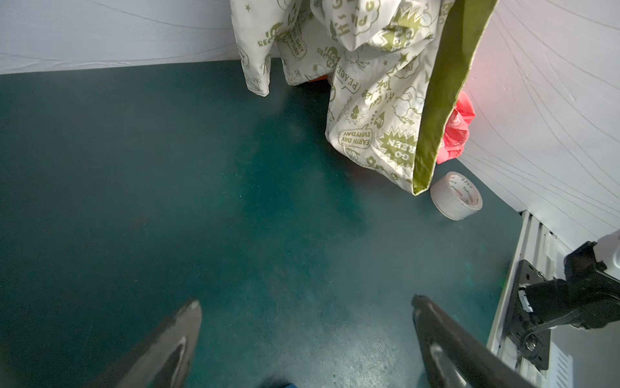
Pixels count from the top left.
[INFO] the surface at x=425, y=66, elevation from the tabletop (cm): 21.7
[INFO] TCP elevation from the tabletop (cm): 19.3
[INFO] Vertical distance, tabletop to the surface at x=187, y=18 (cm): 6.8
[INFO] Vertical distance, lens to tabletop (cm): 29.3
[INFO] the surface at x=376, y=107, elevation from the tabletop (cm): 14.9
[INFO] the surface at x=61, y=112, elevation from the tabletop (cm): 0.0
